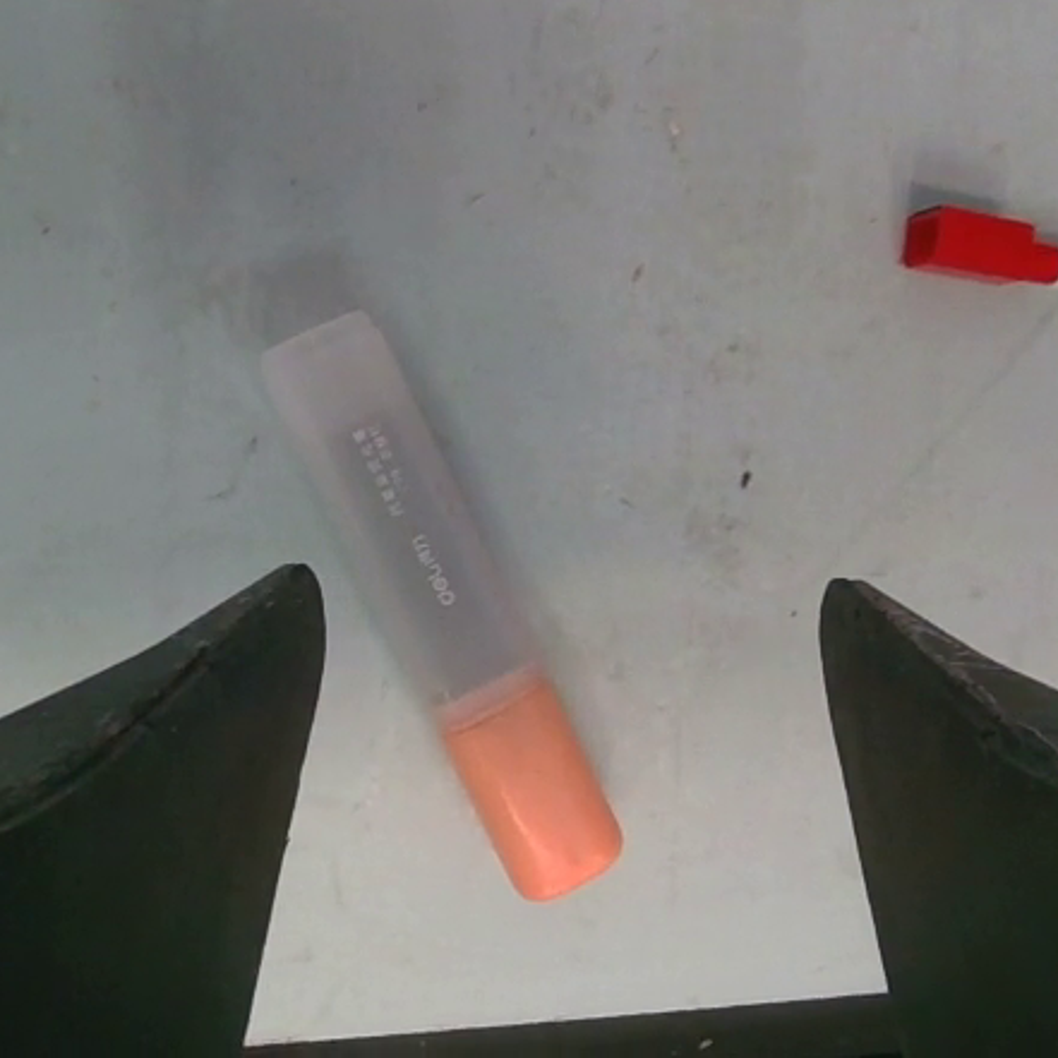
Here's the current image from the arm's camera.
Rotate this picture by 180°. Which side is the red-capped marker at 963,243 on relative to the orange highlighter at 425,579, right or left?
left
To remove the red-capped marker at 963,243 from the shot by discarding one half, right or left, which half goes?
right
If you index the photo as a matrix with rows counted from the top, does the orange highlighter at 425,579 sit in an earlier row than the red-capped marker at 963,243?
no
